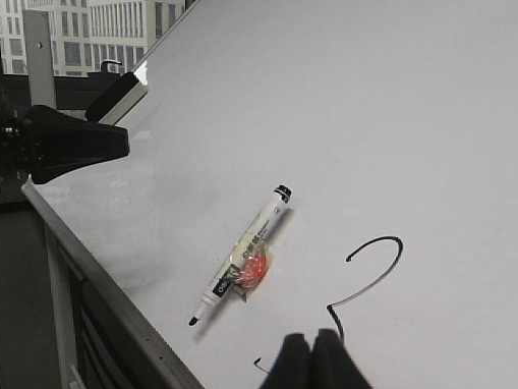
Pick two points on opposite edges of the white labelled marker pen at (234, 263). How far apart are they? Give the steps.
Physical size ≈ 13.8 cm
Edge pixels: (191, 325), (288, 188)
Apparent size = √((288 − 191)² + (325 − 188)²) = 168 px
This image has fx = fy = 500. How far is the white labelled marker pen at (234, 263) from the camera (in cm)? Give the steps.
Distance = focal length × physical size / apparent size = 500 × 13.8 / 168 = 41.1 cm
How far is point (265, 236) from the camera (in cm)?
42.6
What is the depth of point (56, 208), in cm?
77.3
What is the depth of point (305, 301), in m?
0.371
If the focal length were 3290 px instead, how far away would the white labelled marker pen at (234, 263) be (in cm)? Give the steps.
Distance = focal length × physical size / apparent size = 3290 × 13.8 / 168 = 270.2 cm
